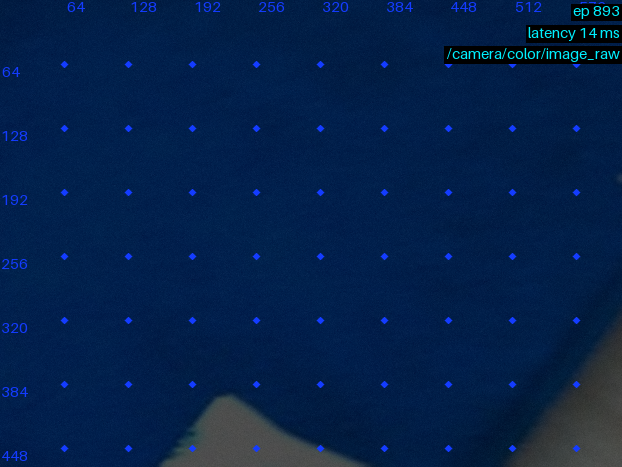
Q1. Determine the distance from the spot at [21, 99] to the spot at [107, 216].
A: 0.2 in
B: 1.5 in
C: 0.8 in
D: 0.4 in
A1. B: 1.5 in

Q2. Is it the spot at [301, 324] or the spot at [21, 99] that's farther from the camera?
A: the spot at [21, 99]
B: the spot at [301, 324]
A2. A: the spot at [21, 99]

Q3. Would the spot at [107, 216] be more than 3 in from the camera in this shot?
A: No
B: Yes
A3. B: Yes

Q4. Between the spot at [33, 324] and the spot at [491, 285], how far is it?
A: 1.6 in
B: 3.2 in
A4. B: 3.2 in

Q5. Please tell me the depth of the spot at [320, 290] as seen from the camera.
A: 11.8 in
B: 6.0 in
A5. B: 6.0 in

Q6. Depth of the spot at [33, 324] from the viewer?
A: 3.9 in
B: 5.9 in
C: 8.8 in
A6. B: 5.9 in

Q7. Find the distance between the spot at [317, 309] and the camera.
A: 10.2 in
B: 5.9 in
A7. B: 5.9 in

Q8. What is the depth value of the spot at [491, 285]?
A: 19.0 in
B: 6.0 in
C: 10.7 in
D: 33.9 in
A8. B: 6.0 in

